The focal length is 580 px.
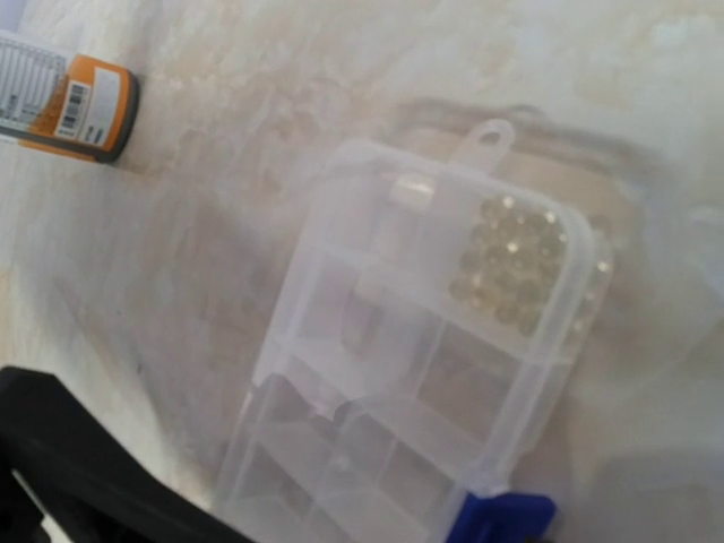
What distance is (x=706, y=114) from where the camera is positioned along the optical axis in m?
0.094

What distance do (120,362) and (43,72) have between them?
13.8 centimetres

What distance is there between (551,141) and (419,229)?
1.49 inches

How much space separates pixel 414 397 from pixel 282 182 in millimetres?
83

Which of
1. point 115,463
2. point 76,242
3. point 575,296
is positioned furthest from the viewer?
point 76,242

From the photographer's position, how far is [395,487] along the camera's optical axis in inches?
5.20

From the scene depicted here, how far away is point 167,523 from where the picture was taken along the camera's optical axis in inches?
4.62

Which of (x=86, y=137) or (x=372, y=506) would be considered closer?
(x=372, y=506)

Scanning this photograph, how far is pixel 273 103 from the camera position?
7.43 inches

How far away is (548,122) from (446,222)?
0.032m

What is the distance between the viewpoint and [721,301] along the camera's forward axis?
0.290 ft

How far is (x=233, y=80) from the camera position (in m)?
0.210

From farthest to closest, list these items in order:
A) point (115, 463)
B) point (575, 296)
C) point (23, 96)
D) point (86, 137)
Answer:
point (86, 137)
point (23, 96)
point (115, 463)
point (575, 296)

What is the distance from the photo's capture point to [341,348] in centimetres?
15.1

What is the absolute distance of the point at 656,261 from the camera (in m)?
0.098

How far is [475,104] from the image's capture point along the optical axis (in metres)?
0.131

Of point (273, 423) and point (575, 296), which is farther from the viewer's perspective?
point (273, 423)

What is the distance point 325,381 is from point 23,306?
0.328 metres

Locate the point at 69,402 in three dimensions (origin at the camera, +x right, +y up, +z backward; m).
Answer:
(-0.072, -0.032, -0.133)

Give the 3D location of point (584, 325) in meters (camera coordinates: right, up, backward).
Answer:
(0.044, -0.010, -0.106)

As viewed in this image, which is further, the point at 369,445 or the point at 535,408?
the point at 369,445

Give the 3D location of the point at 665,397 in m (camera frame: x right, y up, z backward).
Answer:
(0.054, -0.022, -0.093)

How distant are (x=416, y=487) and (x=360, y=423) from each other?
23 millimetres
